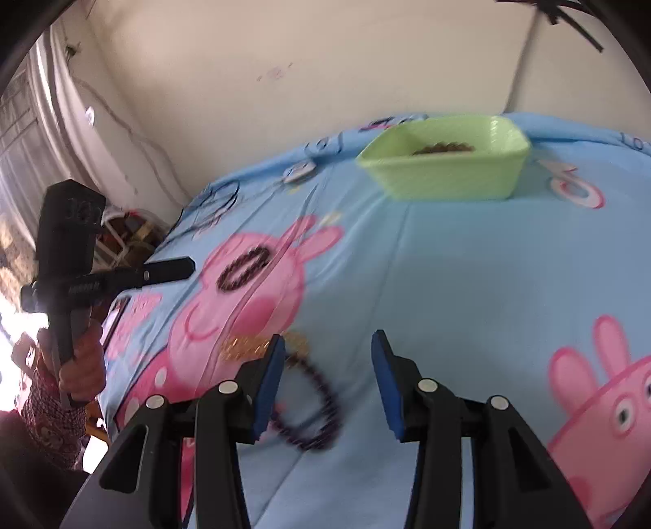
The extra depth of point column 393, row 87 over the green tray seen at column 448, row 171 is 11.8 cm.
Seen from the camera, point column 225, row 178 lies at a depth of 60.4 cm.
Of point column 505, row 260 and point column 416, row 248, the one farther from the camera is point column 416, row 248.
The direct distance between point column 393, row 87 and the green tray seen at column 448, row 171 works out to 24.6 cm.
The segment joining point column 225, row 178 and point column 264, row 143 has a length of 18.1 cm.
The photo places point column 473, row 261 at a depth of 15.8 cm.
